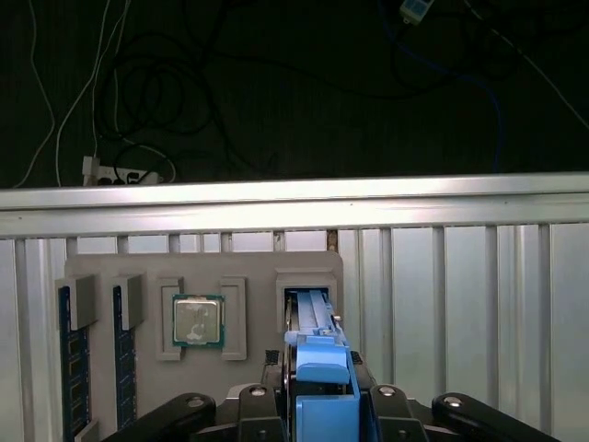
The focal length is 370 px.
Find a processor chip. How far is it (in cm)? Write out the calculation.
Location: (197, 320)
Edges: (172, 320), (223, 320)
Span in the image = 223 - 172 = 51 px
True span: about 3.6 cm
Depth = focal length * true span / span in the image = 370 * 3.6 / 51 = 26.1 cm
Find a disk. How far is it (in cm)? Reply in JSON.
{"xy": [311, 313], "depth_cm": 18.9}
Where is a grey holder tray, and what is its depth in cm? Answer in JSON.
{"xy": [249, 266], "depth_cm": 26.7}
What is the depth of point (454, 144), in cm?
109.6
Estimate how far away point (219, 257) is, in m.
0.27
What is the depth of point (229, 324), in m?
0.26
